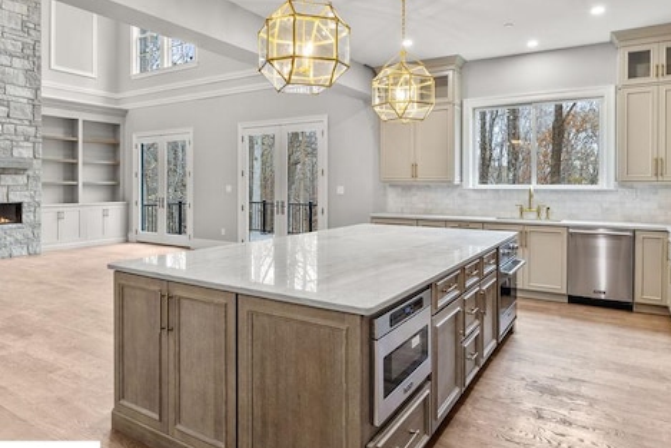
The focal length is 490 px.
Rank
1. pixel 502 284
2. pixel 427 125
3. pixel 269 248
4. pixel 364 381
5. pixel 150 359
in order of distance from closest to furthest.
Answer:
pixel 364 381
pixel 150 359
pixel 269 248
pixel 502 284
pixel 427 125

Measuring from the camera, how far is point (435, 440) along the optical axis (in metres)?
2.61

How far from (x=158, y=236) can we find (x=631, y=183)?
8043mm

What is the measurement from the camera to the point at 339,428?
1.84 m

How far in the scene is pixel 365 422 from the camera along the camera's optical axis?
1818 mm

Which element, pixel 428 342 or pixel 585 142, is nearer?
pixel 428 342

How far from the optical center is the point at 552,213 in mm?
6216

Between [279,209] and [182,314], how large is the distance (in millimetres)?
5912

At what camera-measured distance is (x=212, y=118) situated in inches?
348

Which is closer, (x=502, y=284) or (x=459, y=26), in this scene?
(x=502, y=284)

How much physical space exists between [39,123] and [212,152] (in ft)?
9.90

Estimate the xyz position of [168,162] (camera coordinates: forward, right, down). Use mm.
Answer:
(9531, -3361, -1237)

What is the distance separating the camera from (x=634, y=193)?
577 cm

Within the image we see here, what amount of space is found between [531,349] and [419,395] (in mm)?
2115

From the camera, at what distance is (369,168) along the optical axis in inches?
284

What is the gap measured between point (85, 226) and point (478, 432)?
28.7 ft

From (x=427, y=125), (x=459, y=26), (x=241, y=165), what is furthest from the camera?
(x=241, y=165)

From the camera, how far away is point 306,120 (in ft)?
25.4

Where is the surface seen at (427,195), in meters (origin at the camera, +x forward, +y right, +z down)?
(7.03, 1.30, -0.42)

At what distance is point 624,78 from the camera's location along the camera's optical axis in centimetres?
543

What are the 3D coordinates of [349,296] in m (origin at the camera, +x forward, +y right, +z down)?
(1.87, 0.05, 0.27)

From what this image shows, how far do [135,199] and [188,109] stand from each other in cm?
230

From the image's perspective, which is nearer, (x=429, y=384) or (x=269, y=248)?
(x=429, y=384)
